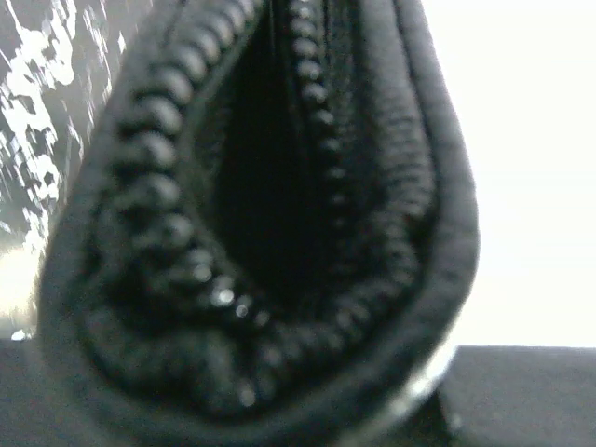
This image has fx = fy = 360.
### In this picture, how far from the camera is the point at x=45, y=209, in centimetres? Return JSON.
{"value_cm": 40.1}

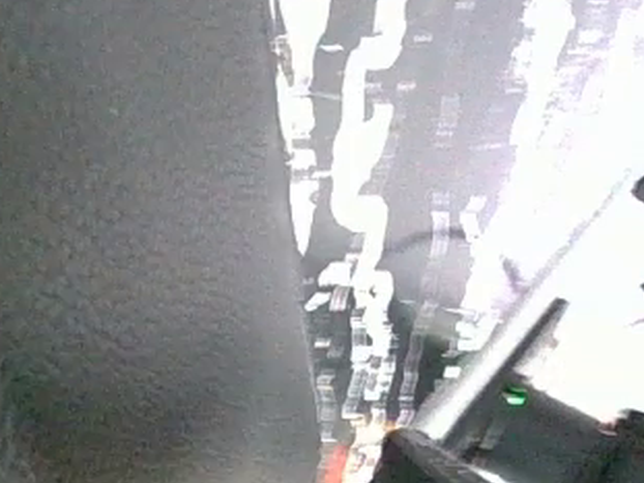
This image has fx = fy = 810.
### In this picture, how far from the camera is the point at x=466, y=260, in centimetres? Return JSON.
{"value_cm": 38.6}

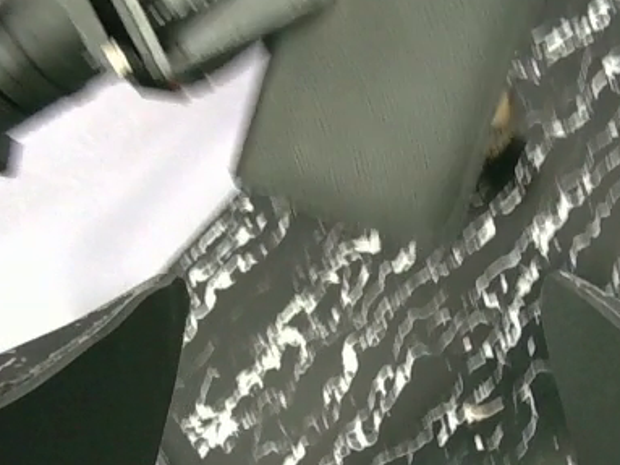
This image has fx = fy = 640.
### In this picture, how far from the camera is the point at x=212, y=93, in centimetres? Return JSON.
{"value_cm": 83.4}

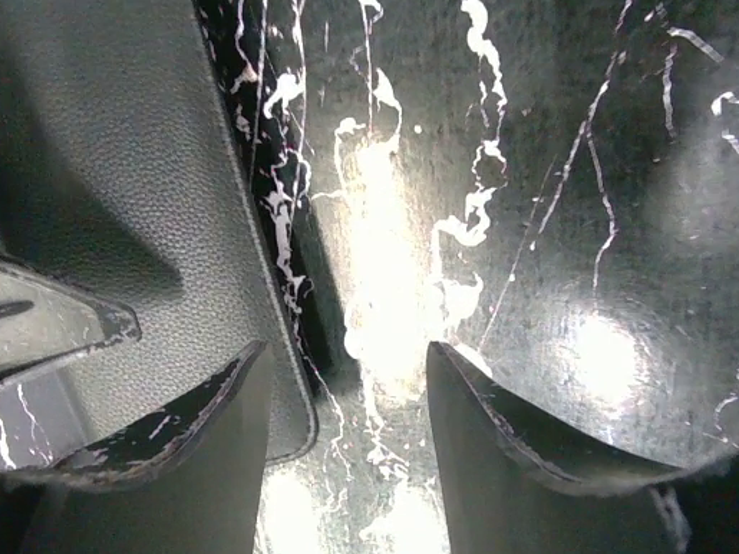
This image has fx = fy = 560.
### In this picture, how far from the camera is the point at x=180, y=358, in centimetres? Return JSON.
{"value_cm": 24.7}

